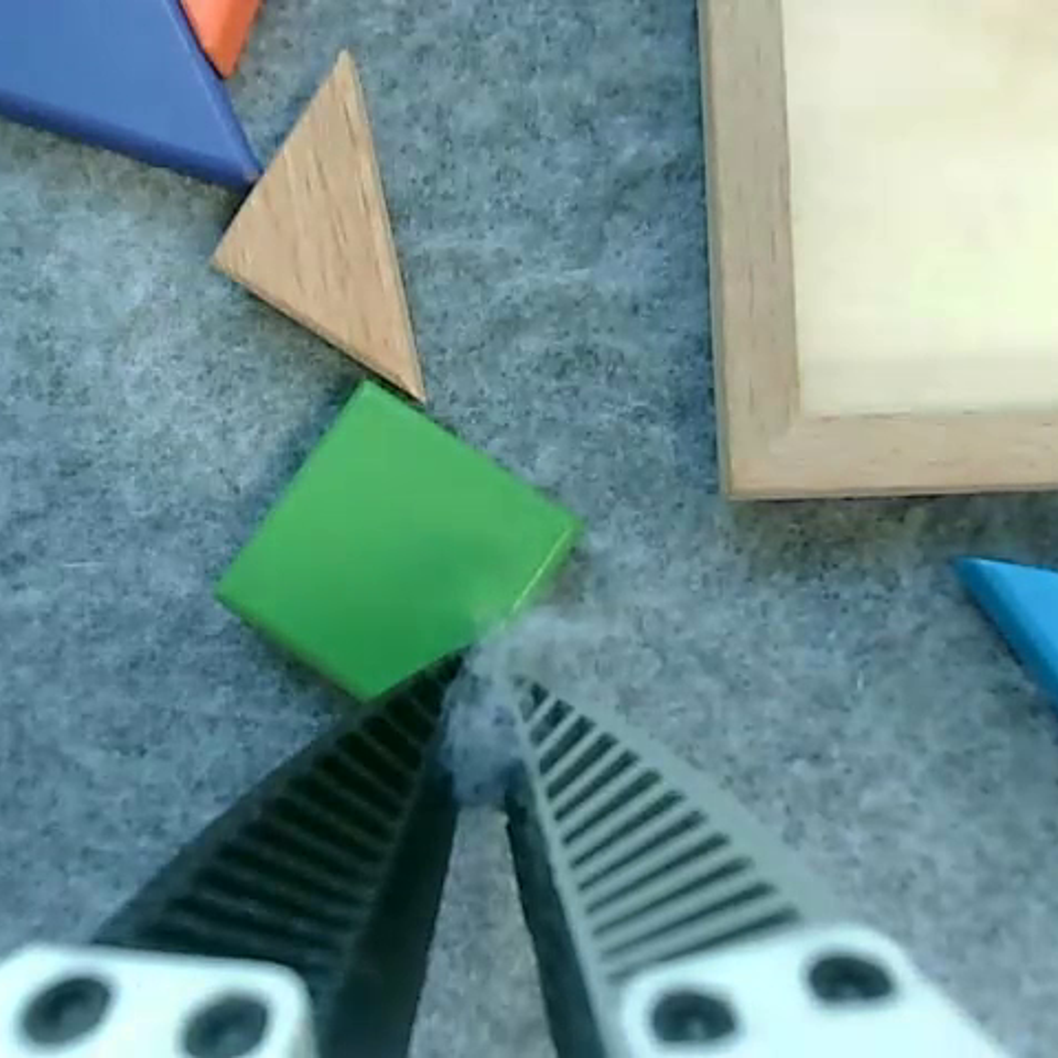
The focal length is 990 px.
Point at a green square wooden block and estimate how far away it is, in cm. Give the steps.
Pixel: (395, 536)
Edge pixels: (317, 671), (476, 450)
Span in the image = √((476 - 317)² + (671 - 450)²) = 272 px
True span ≈ 3.5 cm
Depth = focal length × true span / span in the image = 990 × 3.5 / 272 = 12.7 cm
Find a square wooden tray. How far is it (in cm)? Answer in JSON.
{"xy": [754, 265], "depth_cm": 13.0}
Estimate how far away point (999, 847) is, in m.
0.13
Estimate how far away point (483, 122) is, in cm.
14.4
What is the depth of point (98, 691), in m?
0.14
